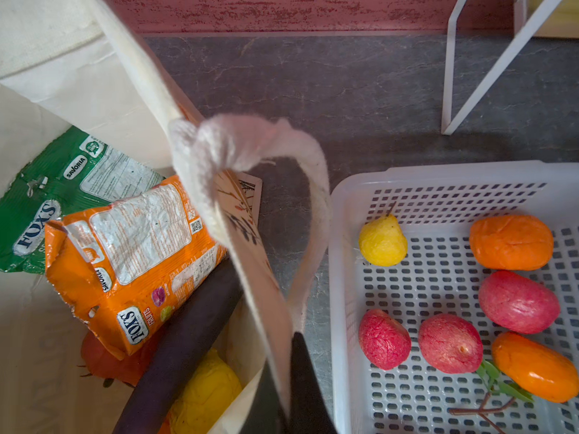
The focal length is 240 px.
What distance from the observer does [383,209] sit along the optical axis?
293 millimetres

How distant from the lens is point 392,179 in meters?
0.250

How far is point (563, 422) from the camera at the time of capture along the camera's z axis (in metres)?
0.261

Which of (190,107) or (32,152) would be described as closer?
(190,107)

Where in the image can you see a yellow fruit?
(207, 391)

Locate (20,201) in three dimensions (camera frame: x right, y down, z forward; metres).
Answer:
(-0.195, -0.011, 0.171)

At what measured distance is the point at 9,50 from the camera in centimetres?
9.8

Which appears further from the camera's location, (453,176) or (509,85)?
(509,85)

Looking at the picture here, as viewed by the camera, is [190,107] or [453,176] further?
[453,176]

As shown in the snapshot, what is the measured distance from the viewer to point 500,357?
0.850ft

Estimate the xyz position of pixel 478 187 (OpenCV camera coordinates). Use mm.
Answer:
(193, -29, 254)

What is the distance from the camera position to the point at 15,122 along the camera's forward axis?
0.149m

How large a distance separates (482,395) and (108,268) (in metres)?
0.391

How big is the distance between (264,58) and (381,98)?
218 mm

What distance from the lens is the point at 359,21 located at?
429 mm

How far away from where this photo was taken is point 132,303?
176mm

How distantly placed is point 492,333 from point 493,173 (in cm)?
18.0

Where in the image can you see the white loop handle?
(241, 143)

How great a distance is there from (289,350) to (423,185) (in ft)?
0.758
